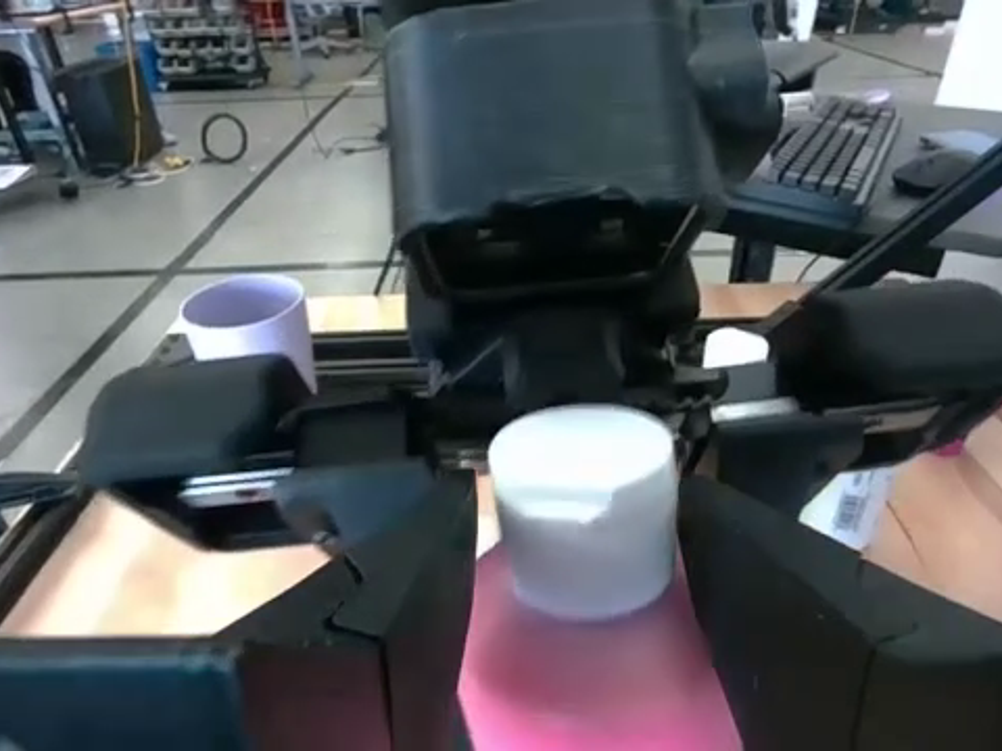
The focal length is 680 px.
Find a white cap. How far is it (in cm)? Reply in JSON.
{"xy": [583, 470], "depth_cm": 9.3}
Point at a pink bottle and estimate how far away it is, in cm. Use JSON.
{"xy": [587, 676], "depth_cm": 9.6}
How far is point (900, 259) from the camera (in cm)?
51.5
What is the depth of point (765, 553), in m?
0.077
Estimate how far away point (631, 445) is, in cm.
9.7
